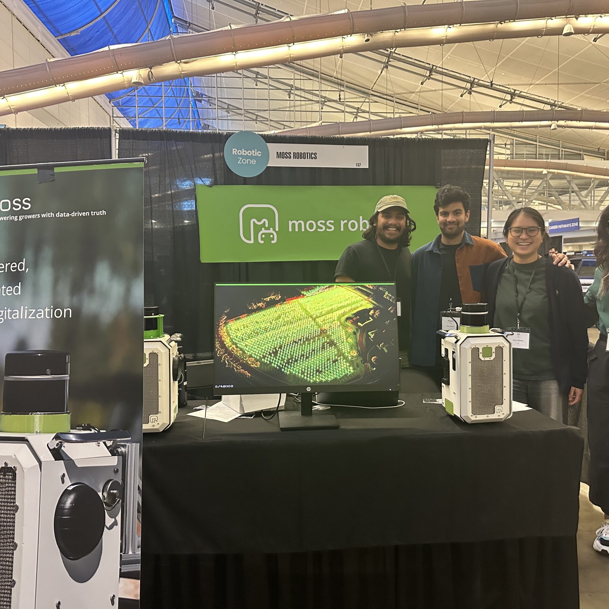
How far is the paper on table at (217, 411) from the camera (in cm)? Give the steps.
Edge pixels: (194, 407), (239, 416)
Real size ≈ 18.5 cm
Apparent size = √((239 − 194)² + (416 − 407)²) = 46 px
Focal length ≈ 490 px
Distance from the camera = focal length × real size ÷ apparent size = 490 × 18.5 ÷ 46 = 197.1 cm
